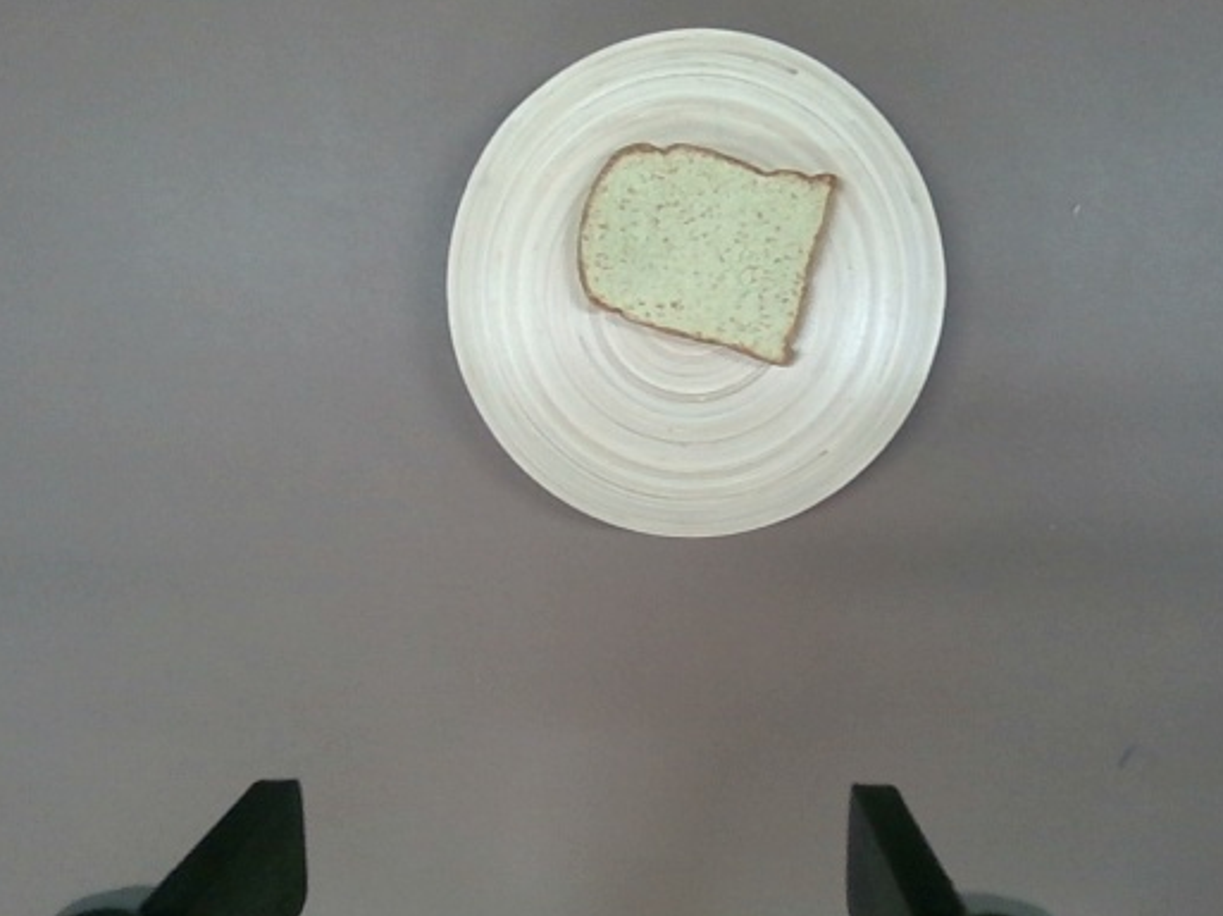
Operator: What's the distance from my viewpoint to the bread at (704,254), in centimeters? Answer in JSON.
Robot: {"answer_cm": 56}
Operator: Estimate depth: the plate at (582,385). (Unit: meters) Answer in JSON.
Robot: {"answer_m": 0.60}
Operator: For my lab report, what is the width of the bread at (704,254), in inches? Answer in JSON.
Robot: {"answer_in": 6}
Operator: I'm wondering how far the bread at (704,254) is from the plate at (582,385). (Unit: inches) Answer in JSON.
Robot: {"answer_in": 4}
